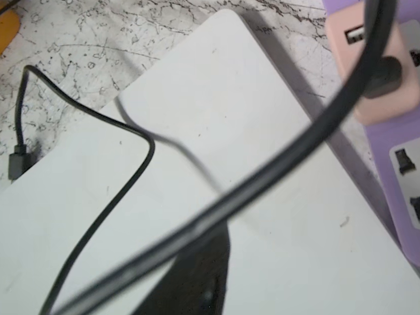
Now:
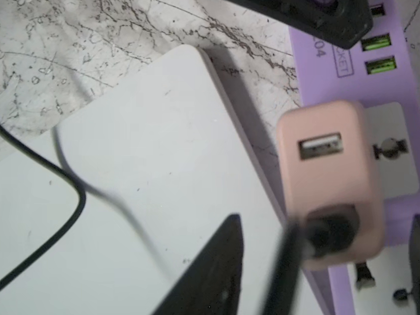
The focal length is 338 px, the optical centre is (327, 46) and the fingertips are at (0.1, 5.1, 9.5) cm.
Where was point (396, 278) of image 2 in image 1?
out of view
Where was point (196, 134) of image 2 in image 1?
[243, 81]
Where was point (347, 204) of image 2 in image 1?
[390, 56]
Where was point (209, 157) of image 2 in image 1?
[257, 98]
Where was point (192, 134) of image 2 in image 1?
[240, 82]
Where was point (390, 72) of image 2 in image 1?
out of view
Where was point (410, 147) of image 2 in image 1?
out of view
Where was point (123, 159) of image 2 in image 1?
[181, 111]
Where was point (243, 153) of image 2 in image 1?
[287, 91]
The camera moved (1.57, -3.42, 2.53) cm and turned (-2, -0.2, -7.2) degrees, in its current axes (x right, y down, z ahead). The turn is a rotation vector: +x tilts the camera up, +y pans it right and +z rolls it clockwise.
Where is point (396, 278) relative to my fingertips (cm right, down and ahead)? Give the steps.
Same point in image 1: out of view, so can't triangulate
Depth ~ 12.8 cm
Right of the camera ~ 2.6 cm
Down from the camera ~ 8.2 cm
From the fingertips = (right, down, depth) - fingertips = (2.6, 8.2, 12.8) - (0.1, 5.1, 9.5) = (2.5, 3.1, 3.3) cm
Between the fingers? no
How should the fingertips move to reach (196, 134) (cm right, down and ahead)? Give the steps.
Same point in image 1: (243, 81)
Lens distortion: small
With the camera's turn undone = (243, 81) rotated by (2, 0.2, 7.2) degrees = (241, 58)
Shift in y = 58 - 134 = -76 px
Pixels from centre = 58 - 46 = 12 px
Depth = (focal length * move down - pixels from centre * move ahead) / shift = (338 * (-3.42) - 12 * 2.53) / (-76) = (-1155.96 - 30.36) / (-76) = -1186.32 / (-76) = 15.6 cm
Right of the camera ~ -6.1 cm
Down from the camera ~ 3.8 cm
From the fingertips = (right, down, depth) - fingertips = (-6.1, 3.8, 15.6) - (0.1, 5.1, 9.5) = (-6.2, -1.3, 6.1) cm
Between the fingers? no
